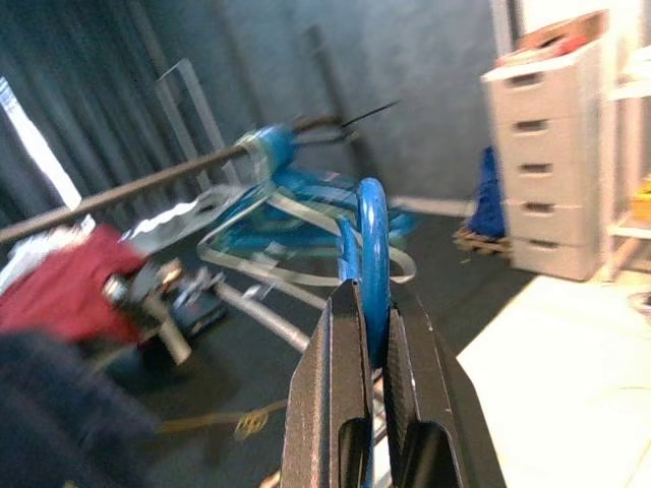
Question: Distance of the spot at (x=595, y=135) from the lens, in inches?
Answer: 45.0

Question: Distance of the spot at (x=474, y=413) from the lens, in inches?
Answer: 2.7

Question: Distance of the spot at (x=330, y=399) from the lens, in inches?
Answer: 2.7

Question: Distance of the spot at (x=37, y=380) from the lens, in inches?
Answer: 17.8

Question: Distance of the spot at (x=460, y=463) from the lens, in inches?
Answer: 2.4

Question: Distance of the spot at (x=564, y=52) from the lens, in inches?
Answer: 43.1

